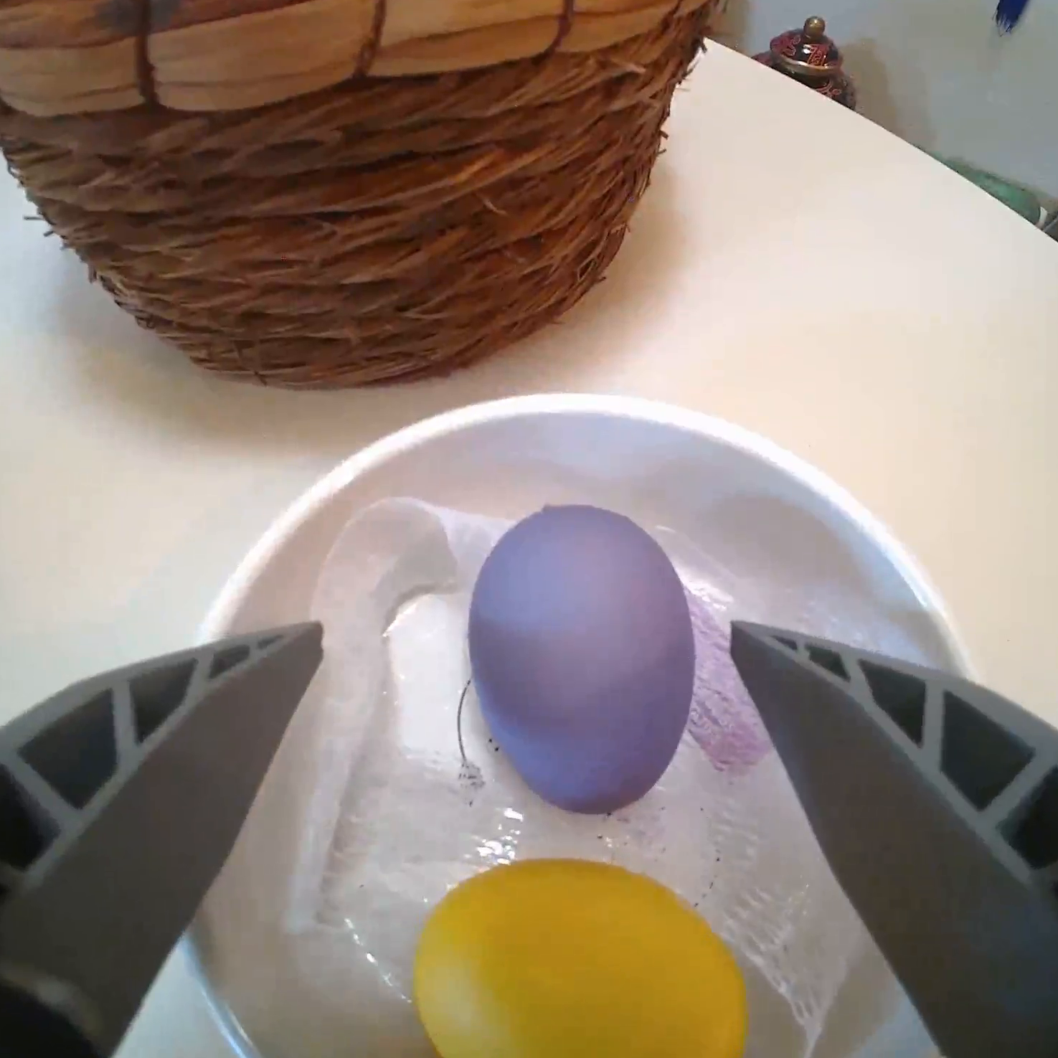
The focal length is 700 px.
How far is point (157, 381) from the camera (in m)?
0.219
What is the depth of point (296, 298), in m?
0.176
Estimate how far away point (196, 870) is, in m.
0.080
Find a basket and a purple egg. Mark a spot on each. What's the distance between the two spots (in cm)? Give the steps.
Basket: pixel (338, 156), depth ≈ 14.0 cm
Purple egg: pixel (580, 625), depth ≈ 11.3 cm
Offset in the image plane ≈ 10.1 cm
Depth offset = 14.0 − 11.3 = 2.7 cm
Straight-line distance = √(offset in the image plane² + depth offset²) = √(10.1² + 2.7²) = 10.5 cm
